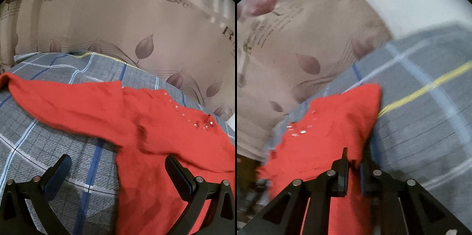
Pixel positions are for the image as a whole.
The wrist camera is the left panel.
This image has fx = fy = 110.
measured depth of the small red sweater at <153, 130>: 6.6in.
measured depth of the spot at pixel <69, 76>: 8.5in.
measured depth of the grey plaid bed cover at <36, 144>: 4.2in.
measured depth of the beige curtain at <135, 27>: 9.5in.
